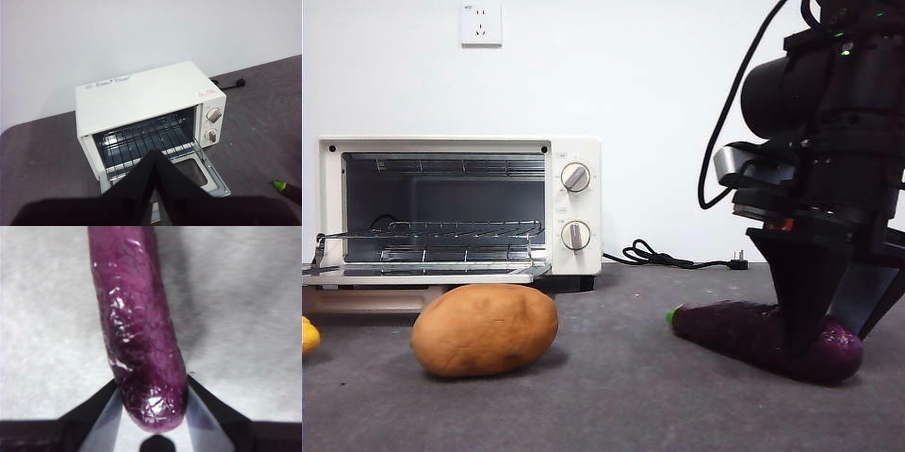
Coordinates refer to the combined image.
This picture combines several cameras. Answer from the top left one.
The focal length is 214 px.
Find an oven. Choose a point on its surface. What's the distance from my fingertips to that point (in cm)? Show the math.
Where the fingertips would meet: at (156, 164), depth ≈ 12.3 cm
Oven: at (147, 100), depth ≈ 52.6 cm
Ahead = object depth − fingertip depth = 52.6 − 12.3 = 40.3 cm
Right of the fingertips ≈ -2.0 cm
Down from the fingertips ≈ -6.1 cm
Total distance = √(ahead² + right² + down²) = √(40.3² + (-2.0)² + (-6.1)²) = 40.8 cm
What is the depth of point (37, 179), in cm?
62.7
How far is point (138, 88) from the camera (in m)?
0.575
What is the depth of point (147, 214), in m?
0.098
